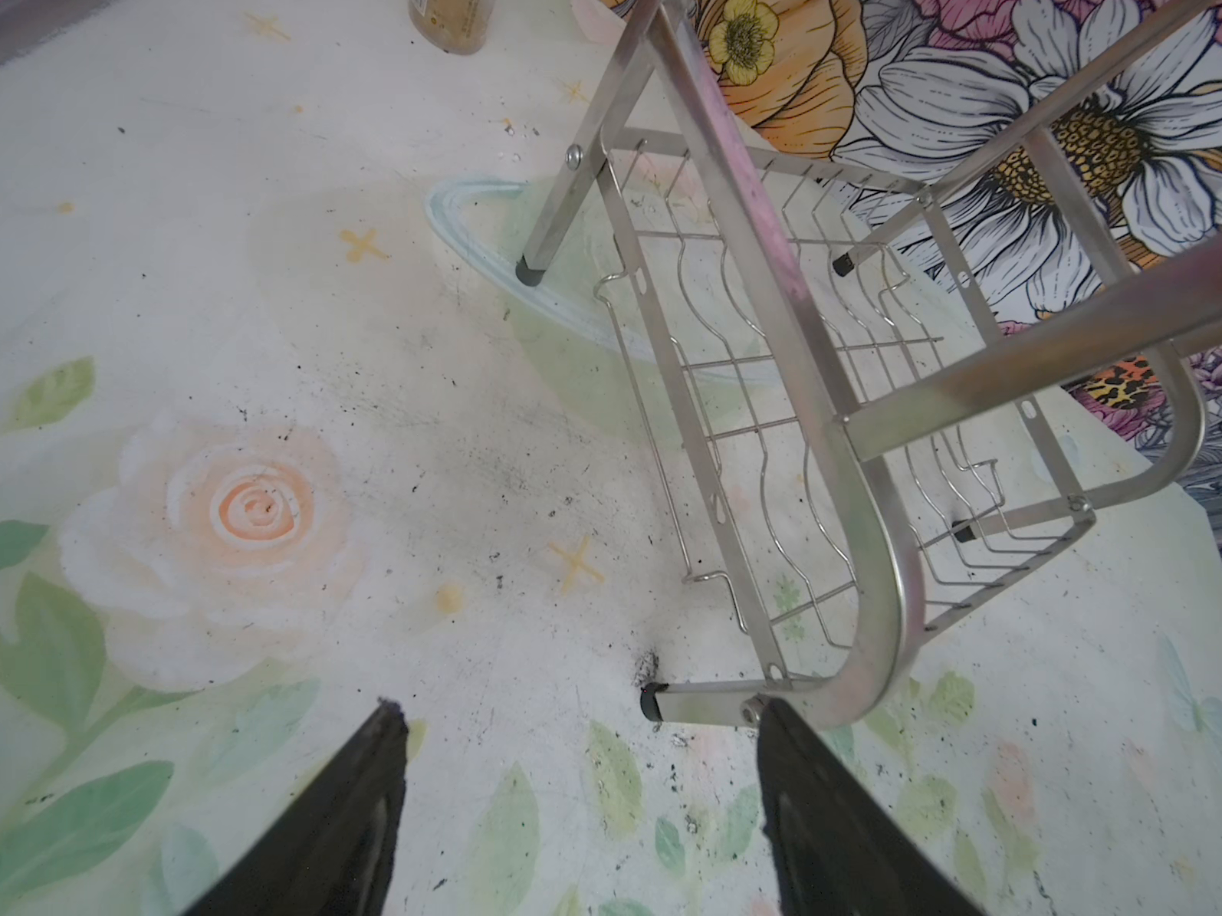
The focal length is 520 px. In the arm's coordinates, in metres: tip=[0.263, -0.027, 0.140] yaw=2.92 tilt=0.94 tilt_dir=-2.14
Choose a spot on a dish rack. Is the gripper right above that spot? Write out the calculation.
Dish rack: at (842, 415)
Where the gripper would land: (449, 700)
Error right in the picture ≈ 0.065 m
Error up in the picture ≈ 0.067 m
Picture right, in the arm's axes = (cos(yaw), sin(yaw)) = (cos(2.92), sin(2.92)) = (-0.976, 0.220)
Picture up, in the arm's axes = (-sin(yaw), cos(yaw)) = (-0.220, -0.976)
Move = error right × picture right + error up × picture up = 0.065 × (-0.976, 0.220) + 0.067 × (-0.220, -0.976) = (-0.078, -0.051) m
New position = tip + move = (0.263, -0.027) + (-0.078, -0.051) = (0.185, -0.078) m
Length of the move = √((-0.078)² + (-0.051)²) = 0.093 m
Lined up (within 0.02 m)? 0.093 ≥ 0.02, so no
